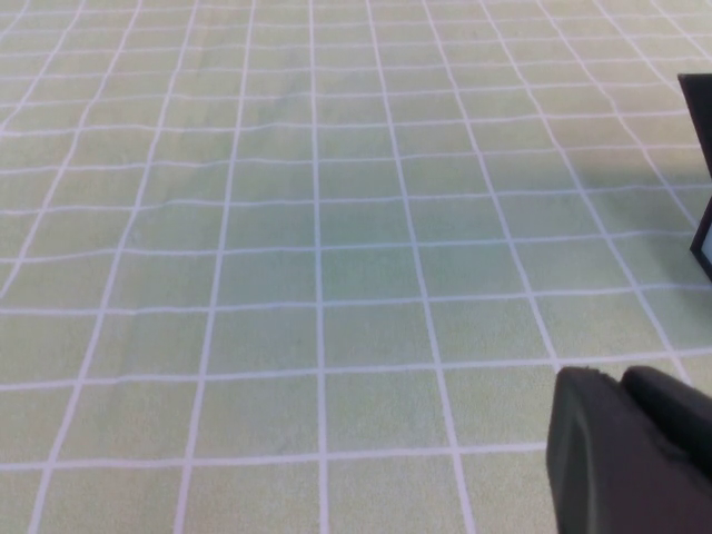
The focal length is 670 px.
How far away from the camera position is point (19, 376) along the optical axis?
0.969ft

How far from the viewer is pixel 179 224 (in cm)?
37.5

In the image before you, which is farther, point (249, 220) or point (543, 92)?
point (543, 92)

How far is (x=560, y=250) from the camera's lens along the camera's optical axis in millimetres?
343

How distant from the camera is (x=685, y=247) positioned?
0.34 meters

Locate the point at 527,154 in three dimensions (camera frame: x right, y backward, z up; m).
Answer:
(0.108, -0.413, 0.075)

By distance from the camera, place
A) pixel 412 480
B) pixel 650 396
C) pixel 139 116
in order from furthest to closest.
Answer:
pixel 139 116
pixel 412 480
pixel 650 396

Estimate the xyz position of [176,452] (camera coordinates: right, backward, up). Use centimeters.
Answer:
(-6.8, -26.3, -6.9)

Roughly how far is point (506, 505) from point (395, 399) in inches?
2.38

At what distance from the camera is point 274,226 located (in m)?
0.37

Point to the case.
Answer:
(700, 102)

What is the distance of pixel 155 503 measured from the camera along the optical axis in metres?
0.25

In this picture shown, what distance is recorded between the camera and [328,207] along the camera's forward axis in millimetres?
382

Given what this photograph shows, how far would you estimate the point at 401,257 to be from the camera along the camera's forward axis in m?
0.34

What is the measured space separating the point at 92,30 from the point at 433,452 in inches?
20.02

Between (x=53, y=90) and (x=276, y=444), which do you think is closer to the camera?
(x=276, y=444)

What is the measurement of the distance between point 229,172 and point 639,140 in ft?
0.83
